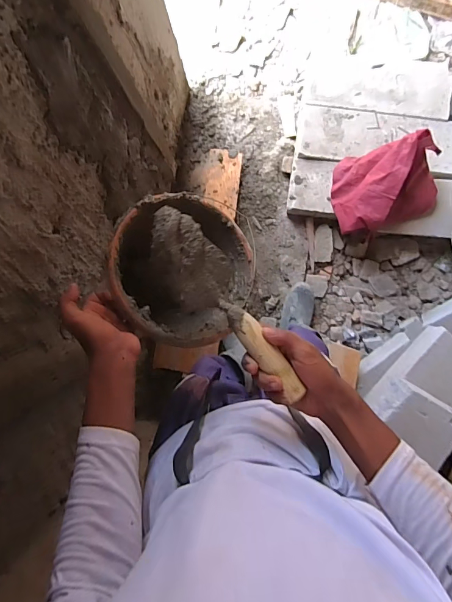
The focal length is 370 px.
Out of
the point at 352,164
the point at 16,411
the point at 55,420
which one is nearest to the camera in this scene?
the point at 16,411

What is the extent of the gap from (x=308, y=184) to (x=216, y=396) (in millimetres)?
960

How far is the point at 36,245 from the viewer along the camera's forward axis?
1.944 feet

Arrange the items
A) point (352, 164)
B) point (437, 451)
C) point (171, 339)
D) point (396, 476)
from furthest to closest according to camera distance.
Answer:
point (352, 164) > point (437, 451) > point (171, 339) > point (396, 476)

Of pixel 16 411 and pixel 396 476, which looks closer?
pixel 396 476

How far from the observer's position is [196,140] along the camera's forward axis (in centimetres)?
144.2

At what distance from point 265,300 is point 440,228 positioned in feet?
2.250

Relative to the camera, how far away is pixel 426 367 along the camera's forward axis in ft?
4.069

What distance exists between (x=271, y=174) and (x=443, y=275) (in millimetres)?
748

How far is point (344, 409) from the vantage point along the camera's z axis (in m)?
0.491

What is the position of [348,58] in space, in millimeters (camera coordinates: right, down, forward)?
(482, -958, 1334)

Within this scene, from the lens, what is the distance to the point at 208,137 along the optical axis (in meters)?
1.450

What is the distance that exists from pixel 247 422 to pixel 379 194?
3.012 feet

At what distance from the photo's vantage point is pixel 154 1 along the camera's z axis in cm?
87.8

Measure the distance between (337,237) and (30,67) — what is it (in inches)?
47.69

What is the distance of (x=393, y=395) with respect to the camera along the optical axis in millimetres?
1206

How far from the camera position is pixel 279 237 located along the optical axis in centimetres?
147.1

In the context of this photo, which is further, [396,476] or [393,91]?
[393,91]

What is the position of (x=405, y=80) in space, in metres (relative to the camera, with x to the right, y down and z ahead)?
(0.661, -0.816, 1.275)

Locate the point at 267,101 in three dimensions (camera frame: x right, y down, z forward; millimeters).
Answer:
(174, -842, 1438)

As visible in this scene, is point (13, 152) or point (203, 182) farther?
point (203, 182)

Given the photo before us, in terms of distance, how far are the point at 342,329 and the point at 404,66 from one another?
1.003 metres

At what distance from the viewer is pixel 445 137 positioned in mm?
1324
